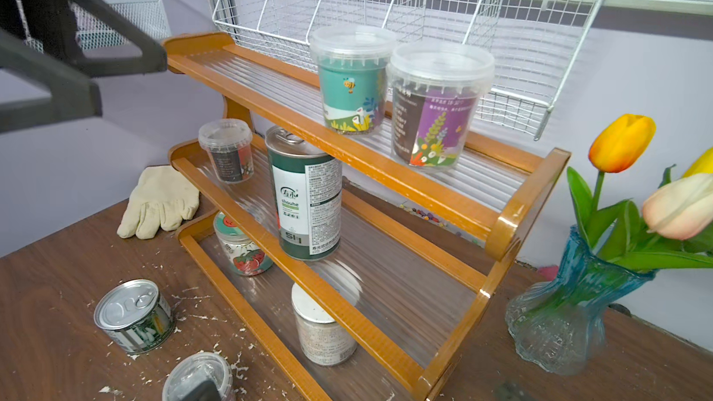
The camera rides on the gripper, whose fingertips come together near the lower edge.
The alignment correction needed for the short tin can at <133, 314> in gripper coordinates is 297 mm left and 171 mm down.
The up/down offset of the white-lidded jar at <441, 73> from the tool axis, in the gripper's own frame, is 91 mm up.
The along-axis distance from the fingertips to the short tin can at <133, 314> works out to 234 mm.
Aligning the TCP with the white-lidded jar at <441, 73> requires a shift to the right.
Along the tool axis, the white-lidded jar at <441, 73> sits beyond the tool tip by 129 mm.
